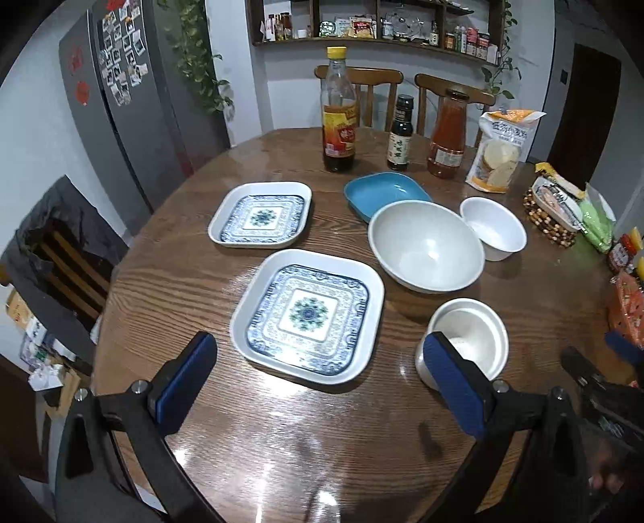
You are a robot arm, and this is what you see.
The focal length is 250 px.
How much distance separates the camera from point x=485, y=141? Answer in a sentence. I'd estimate 35.6 centimeters.
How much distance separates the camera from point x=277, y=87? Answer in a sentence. I'd estimate 118.8 centimeters.
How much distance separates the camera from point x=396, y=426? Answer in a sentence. I'd estimate 19.0 centimeters.
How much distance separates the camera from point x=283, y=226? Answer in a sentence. I'd estimate 36.0 centimeters.
